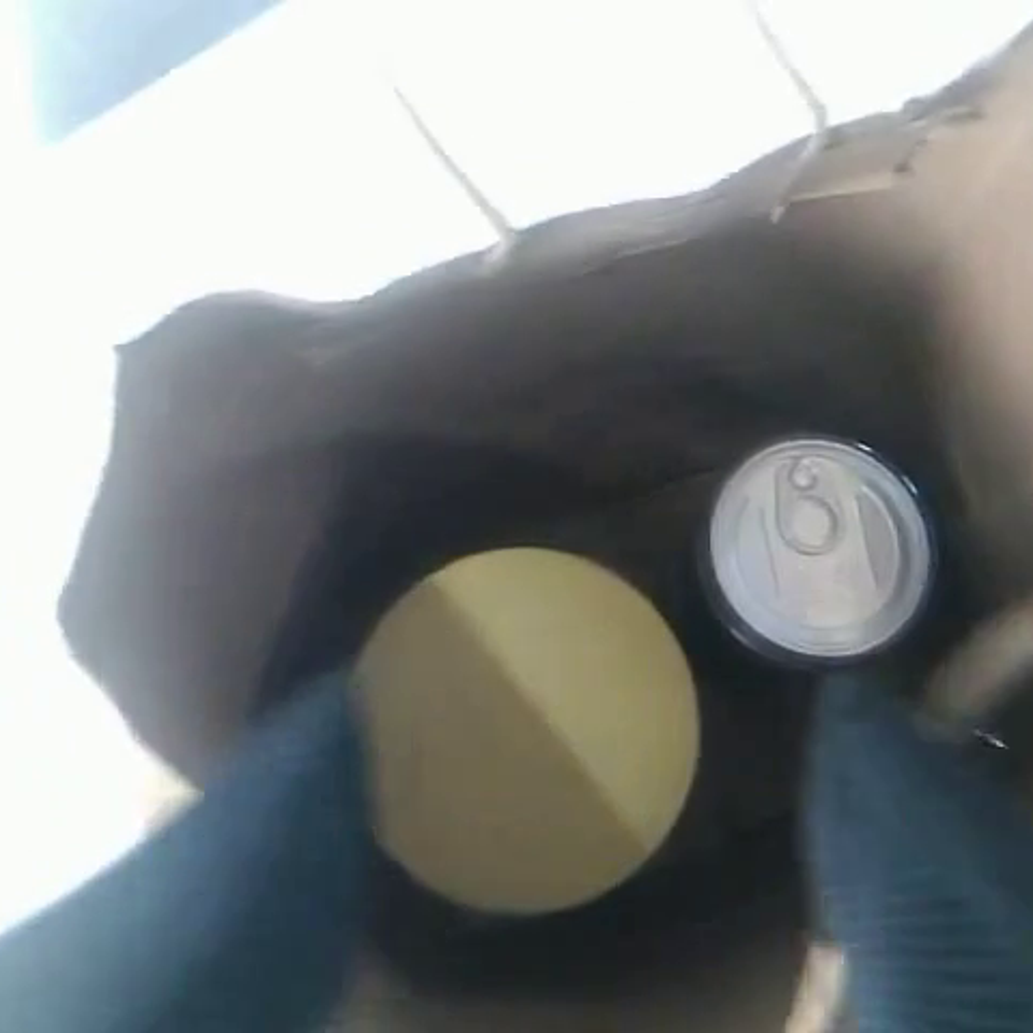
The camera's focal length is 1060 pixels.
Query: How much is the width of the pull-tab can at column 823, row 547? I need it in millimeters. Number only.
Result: 70
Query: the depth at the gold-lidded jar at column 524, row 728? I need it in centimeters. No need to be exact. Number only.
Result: 27
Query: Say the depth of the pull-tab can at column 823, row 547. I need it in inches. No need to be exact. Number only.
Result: 13
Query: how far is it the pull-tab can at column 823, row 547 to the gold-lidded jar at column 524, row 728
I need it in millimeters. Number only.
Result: 112
